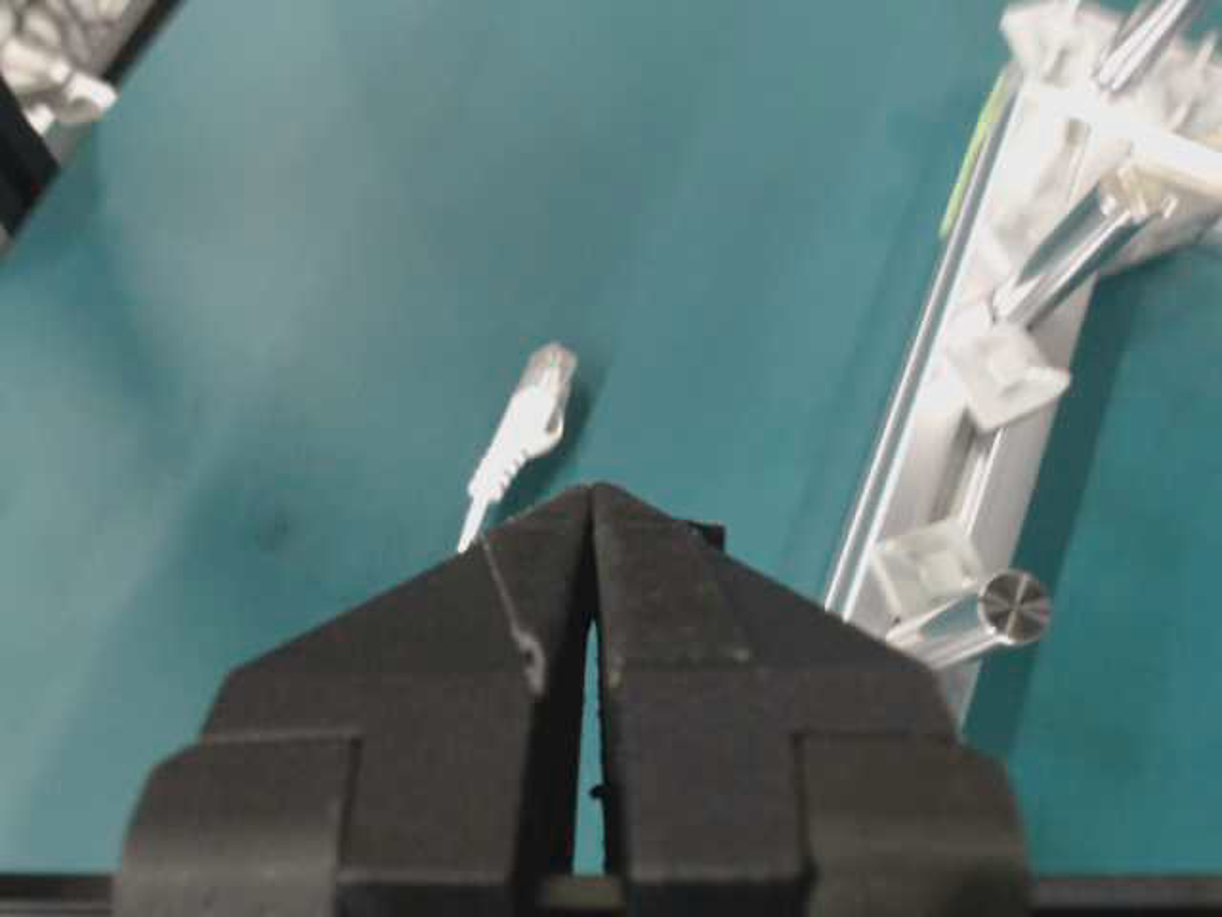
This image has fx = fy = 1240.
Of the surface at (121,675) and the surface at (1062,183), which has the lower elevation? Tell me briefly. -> The one that's lower is the surface at (121,675).
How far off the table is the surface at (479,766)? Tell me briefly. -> Measured up from the table, the surface at (479,766) is at 20.2 cm.
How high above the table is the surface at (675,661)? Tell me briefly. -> The surface at (675,661) is 19.4 cm above the table.
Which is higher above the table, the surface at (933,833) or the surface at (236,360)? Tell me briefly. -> Of the surface at (933,833) and the surface at (236,360), the surface at (933,833) is higher.
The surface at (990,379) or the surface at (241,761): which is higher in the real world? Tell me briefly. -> The one that's higher is the surface at (241,761).
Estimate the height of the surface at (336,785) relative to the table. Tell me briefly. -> Measured up from the table, the surface at (336,785) is at 20.3 cm.
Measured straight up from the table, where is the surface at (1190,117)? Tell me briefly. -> The surface at (1190,117) is 3.7 cm above the table.
